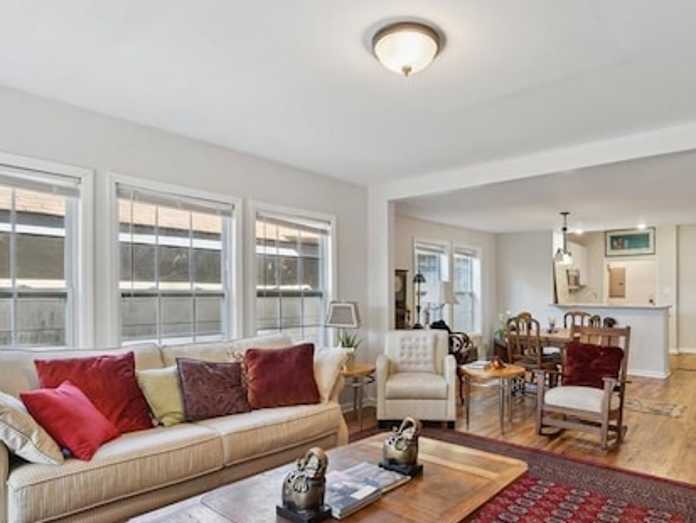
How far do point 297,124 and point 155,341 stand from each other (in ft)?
6.49

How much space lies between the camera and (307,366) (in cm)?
340

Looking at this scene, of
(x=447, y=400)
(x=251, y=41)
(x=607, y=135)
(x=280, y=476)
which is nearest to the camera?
(x=280, y=476)

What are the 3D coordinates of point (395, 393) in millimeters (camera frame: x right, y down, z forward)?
(457, 1241, 4211)

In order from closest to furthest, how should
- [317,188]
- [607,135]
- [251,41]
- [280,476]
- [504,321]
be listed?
[280,476] < [251,41] < [607,135] < [317,188] < [504,321]

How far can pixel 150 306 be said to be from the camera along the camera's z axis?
3734mm

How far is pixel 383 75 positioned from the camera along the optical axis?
2.66m

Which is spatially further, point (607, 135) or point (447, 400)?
point (447, 400)

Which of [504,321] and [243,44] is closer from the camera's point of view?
[243,44]

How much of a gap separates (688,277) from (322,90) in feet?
28.1

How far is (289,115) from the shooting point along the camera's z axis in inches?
132

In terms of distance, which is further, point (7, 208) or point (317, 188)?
point (317, 188)

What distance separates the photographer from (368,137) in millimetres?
3720

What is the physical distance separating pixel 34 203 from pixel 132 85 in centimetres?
104

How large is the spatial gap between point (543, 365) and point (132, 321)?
4309 millimetres

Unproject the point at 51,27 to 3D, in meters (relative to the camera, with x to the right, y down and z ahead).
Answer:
(-1.37, -1.09, 2.44)

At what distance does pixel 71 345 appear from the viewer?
11.0 feet

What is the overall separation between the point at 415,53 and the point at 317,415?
229cm

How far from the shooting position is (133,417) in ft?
9.14

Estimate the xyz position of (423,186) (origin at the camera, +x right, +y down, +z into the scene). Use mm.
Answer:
(821, -777, 4825)

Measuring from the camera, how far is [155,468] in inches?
93.1

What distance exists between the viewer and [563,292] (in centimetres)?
829

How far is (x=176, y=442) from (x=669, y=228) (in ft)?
30.1
